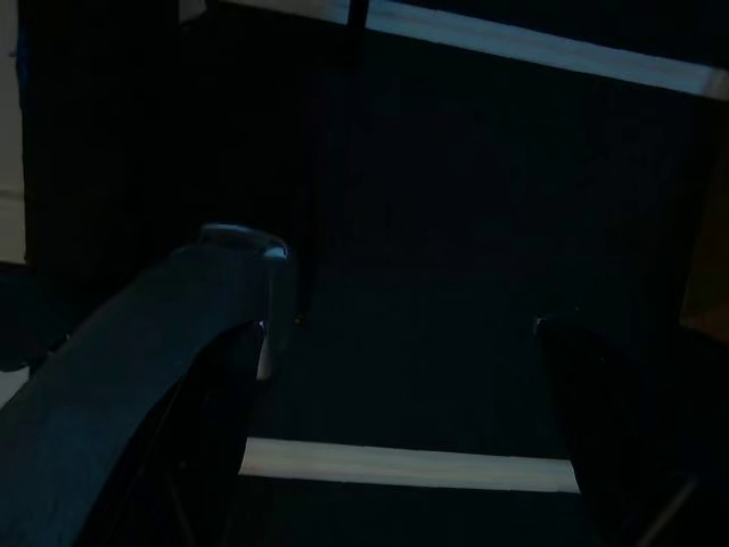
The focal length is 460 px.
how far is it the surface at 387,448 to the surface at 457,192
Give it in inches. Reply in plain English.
The distance is about 8.6 in.
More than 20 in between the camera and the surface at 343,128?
No.
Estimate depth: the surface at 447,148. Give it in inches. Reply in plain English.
The camera is 13.2 in from the surface at 447,148.
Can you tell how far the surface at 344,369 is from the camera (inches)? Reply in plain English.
It's roughly 14.7 in from the lens.
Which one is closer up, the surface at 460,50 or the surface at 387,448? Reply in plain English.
Closer: the surface at 460,50
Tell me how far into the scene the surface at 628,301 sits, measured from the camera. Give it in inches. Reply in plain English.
The camera is 14.3 in from the surface at 628,301.
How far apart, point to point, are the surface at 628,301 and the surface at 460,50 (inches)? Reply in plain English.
~9.1 in
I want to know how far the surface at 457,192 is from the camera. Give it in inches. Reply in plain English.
Estimated at 13.5 in.
